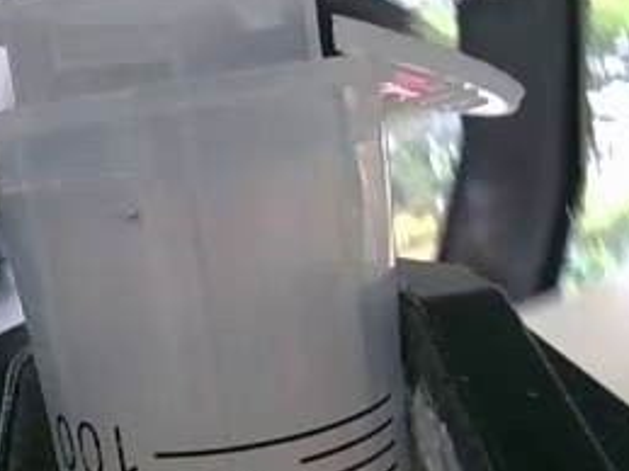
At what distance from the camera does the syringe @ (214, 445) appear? approx. 7.4 cm
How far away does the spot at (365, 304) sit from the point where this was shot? approx. 8.0 cm
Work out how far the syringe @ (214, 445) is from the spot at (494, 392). approx. 2.1 cm
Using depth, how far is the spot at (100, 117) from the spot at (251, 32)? approx. 1.4 cm
